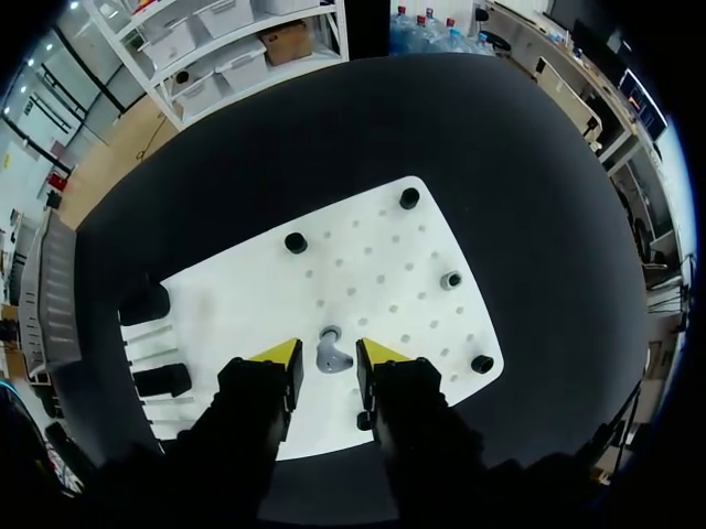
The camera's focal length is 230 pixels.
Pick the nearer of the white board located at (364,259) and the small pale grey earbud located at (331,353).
small pale grey earbud
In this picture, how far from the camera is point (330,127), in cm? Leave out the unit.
18.1
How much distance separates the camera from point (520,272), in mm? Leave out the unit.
138
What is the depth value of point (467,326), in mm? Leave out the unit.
129
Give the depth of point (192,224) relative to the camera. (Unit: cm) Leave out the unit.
16.9
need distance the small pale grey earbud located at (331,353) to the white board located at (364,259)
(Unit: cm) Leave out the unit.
6.4
